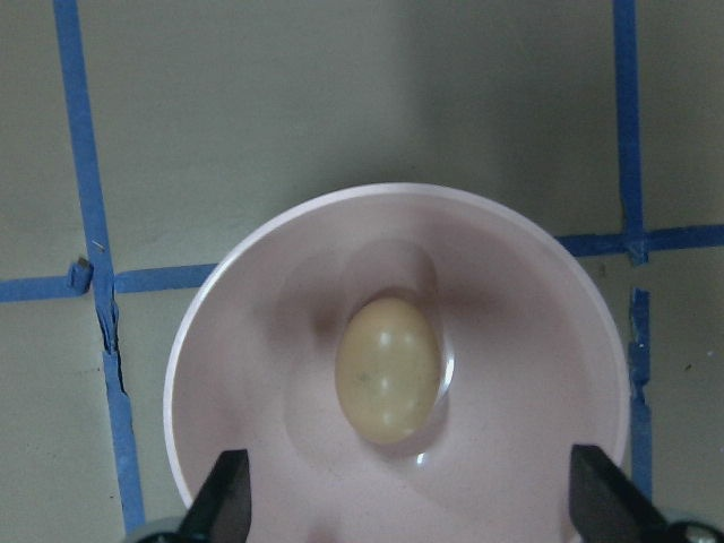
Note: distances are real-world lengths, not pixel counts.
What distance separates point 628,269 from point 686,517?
0.119 meters

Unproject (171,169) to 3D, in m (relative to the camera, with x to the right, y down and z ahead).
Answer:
(-0.081, -0.042, 0.217)

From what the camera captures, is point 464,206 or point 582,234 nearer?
point 464,206

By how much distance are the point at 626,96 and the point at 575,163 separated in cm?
3.3

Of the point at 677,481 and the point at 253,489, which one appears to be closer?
the point at 253,489

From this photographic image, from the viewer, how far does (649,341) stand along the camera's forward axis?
227 mm

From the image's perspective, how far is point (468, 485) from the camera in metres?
0.210

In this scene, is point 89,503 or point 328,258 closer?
point 328,258

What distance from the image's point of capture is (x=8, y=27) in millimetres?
209

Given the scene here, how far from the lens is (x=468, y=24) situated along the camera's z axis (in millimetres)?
209

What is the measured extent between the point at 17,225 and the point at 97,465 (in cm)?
11.0

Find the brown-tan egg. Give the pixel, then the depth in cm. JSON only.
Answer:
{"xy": [387, 368], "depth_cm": 19.9}

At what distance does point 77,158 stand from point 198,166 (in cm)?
5.0

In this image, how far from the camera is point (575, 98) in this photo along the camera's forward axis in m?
0.214

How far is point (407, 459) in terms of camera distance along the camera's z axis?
0.223 m

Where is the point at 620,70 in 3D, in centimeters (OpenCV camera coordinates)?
(10.3, -8.1, 21.2)

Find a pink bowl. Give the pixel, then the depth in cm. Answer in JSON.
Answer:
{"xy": [533, 338], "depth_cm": 20.8}

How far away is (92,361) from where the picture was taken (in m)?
0.227

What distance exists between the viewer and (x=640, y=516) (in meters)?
0.111
